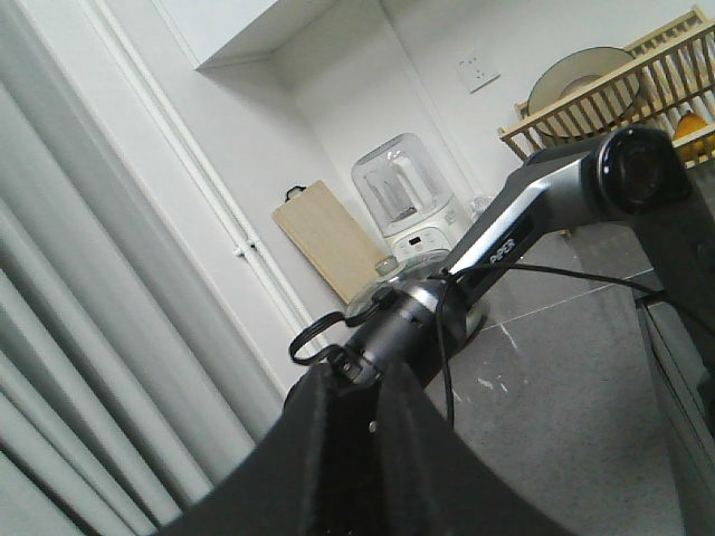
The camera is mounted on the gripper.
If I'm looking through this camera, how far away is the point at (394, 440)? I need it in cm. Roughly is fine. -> Approximately 9 cm
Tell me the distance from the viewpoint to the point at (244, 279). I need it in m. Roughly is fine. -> Approximately 1.08 m
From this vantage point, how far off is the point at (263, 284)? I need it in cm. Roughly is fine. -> Approximately 111 cm
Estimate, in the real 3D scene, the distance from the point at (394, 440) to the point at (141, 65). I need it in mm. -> Approximately 1125 mm
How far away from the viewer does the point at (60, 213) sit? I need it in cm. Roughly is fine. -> Approximately 83 cm
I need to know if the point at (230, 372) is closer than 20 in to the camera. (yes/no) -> No
